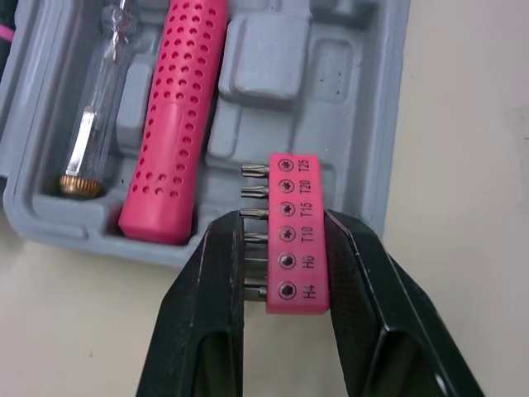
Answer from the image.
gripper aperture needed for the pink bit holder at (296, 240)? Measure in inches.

Close to 0.6 in.

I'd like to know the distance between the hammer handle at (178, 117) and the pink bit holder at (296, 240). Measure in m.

approx 0.057 m

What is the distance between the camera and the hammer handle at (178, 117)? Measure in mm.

The camera is 107 mm from the hammer handle at (178, 117).

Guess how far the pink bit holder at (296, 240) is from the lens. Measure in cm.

I'd say 8.8 cm.

